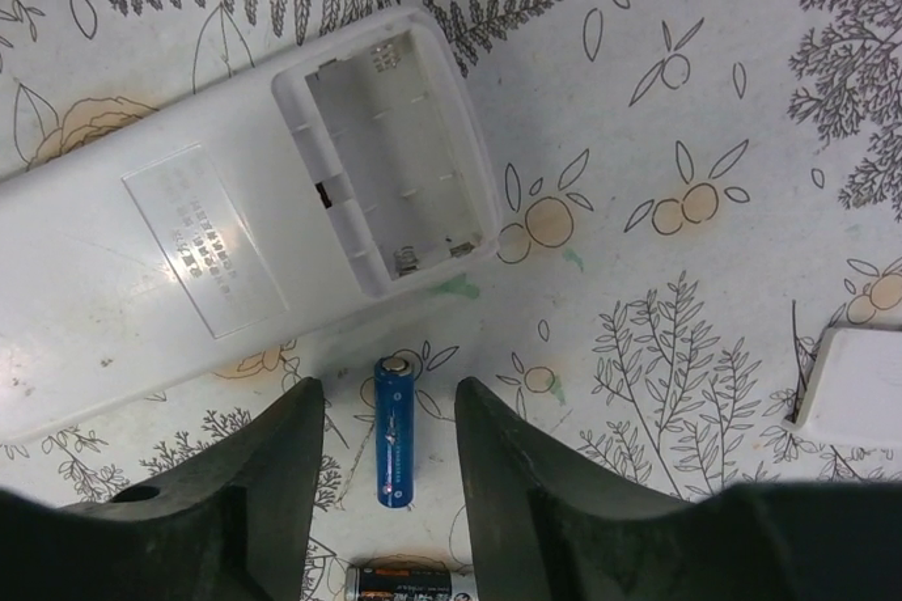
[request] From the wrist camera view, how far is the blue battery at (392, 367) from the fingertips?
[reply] 0.7 cm
